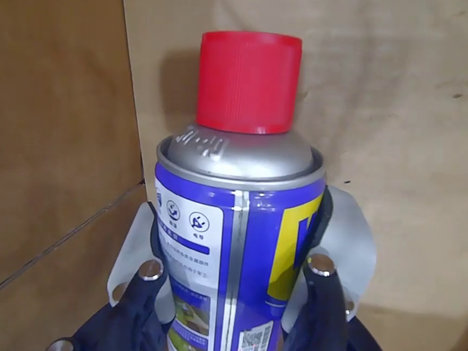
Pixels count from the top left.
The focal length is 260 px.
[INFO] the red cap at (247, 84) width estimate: 1.3 inches.
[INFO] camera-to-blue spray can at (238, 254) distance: 3.4 inches.
